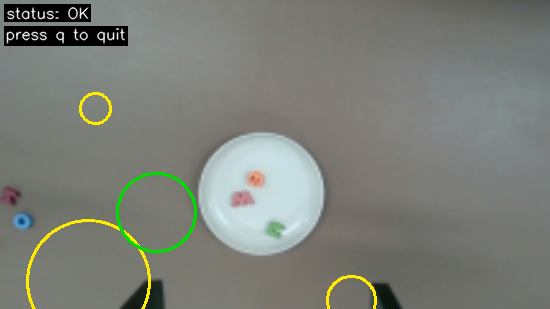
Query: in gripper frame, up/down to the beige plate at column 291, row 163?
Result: 8 millimeters up
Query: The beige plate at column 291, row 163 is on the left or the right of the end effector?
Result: Right
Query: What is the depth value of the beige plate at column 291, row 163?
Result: 574 millimeters
